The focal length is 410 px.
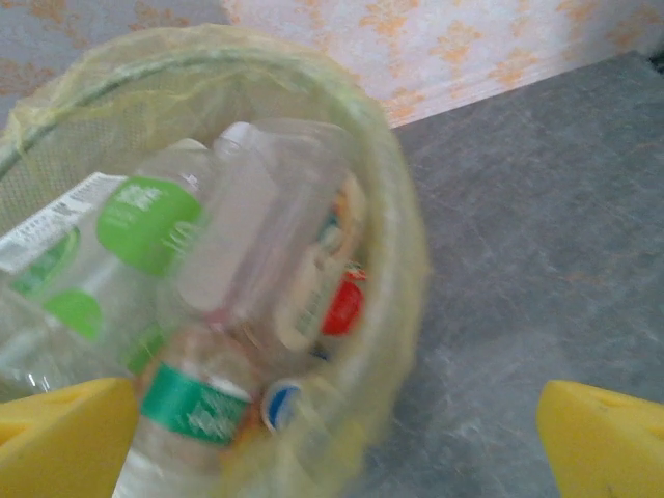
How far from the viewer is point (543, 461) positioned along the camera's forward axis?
13.69 inches

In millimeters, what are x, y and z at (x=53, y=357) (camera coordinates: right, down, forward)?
(-107, 42, 151)

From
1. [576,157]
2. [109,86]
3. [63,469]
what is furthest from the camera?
[576,157]

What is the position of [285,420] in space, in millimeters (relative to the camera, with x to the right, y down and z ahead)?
(-17, 60, 139)

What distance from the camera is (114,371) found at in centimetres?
16.2

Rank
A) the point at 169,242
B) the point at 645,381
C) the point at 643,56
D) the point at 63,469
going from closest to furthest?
the point at 63,469 → the point at 169,242 → the point at 645,381 → the point at 643,56

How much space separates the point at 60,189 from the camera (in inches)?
10.71

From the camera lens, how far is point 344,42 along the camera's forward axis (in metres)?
0.421

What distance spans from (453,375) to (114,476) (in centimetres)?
35.6

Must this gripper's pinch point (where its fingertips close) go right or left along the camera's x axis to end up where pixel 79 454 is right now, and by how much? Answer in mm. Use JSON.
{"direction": "left", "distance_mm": 48}

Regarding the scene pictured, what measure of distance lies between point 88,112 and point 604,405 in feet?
0.985

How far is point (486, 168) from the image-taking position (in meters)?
0.485

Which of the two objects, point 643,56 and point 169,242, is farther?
point 643,56

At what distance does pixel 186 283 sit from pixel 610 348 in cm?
38.5

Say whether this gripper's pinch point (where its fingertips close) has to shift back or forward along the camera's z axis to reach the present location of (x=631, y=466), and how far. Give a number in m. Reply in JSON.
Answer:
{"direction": "back", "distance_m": 0.027}

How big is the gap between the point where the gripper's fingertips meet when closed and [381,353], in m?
0.060

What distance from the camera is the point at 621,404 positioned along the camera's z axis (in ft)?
0.255

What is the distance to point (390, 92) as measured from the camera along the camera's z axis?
1.619 ft

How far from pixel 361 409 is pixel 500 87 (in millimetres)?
500

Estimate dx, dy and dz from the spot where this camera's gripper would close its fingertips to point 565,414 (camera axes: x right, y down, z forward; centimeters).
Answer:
(4.7, 0.0, -1.0)

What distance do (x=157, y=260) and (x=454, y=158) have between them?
0.413 m

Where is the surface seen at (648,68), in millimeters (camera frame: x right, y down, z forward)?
(384, -217, 494)

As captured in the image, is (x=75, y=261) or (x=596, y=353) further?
(x=596, y=353)

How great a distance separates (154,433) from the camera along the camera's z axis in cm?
14.8

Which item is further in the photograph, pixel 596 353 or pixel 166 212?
pixel 596 353

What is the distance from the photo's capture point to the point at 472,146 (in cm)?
50.3

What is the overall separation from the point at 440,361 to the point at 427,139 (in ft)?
0.919
